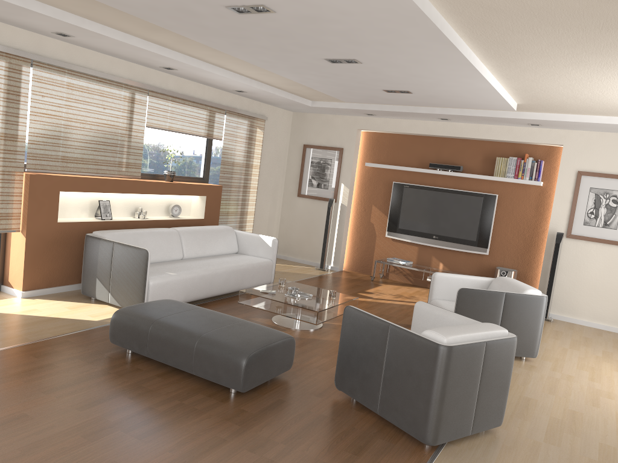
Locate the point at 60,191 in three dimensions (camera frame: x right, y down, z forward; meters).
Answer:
(-2.49, -0.40, 5.36)

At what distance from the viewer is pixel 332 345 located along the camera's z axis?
16.1 feet

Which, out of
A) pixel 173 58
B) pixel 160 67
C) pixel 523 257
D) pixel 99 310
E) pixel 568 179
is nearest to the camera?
pixel 99 310

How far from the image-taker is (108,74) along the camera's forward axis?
5.71 metres

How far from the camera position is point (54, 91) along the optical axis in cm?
522

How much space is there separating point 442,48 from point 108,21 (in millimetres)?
2782

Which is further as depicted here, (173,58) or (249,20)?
(173,58)

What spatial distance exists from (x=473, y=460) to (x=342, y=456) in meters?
0.79

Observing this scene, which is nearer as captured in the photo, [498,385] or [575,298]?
[498,385]

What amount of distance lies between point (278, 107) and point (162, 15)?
194 inches

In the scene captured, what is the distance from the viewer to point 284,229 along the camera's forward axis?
30.3ft

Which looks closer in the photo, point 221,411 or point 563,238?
point 221,411

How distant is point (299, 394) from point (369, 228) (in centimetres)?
523

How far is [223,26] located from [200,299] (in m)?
2.90

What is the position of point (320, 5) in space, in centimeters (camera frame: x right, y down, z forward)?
(7, -132, 312)

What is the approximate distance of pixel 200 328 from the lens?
3.82 metres

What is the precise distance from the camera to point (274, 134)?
869 centimetres

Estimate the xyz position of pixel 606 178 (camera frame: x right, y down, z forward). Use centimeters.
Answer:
(380, -67, 683)

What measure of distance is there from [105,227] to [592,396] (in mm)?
5036

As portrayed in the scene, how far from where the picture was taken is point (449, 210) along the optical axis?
799 centimetres

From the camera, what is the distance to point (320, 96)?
7356 mm

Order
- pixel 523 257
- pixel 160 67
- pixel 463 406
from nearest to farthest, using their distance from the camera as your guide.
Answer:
pixel 463 406 → pixel 160 67 → pixel 523 257

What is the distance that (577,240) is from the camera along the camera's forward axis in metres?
7.03
